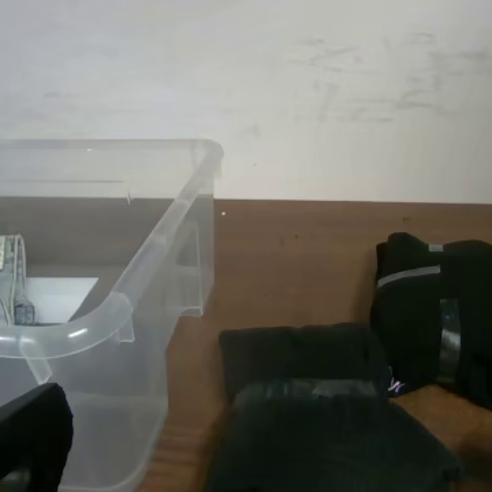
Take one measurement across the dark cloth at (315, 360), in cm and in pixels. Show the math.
True size: about 11.0 cm
Opposite edges: (224, 364), (384, 357)
Size in the image = sqrt((384 - 224)^2 + (364 - 357)^2) = 160 px
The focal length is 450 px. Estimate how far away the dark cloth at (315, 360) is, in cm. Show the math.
Depth = focal length * true size / size in the image = 450 * 11.0 / 160 = 30.9 cm
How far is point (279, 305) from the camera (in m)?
0.42
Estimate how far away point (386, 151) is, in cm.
58.5
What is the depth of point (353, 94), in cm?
55.2
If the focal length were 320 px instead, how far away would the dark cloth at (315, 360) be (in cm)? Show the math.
Depth = focal length * true size / size in the image = 320 * 11.0 / 160 = 22.0 cm
